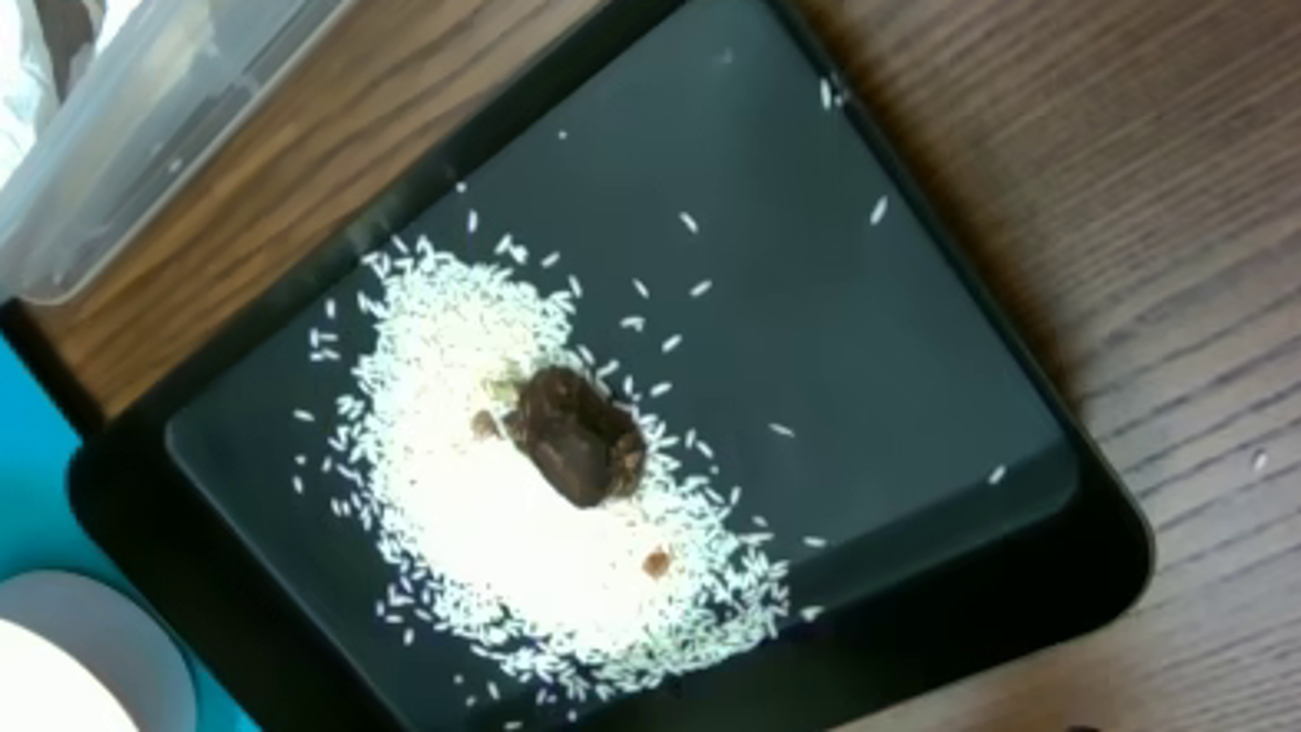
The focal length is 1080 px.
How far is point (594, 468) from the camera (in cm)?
30.1
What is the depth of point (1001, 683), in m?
0.316
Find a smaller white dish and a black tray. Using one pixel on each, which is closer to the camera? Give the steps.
Smaller white dish: pixel (44, 660), depth ≈ 37.3 cm
Black tray: pixel (683, 114), depth ≈ 27.2 cm
Compare the depths: 27.2 < 37.3
Answer: black tray
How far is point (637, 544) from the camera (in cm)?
32.9
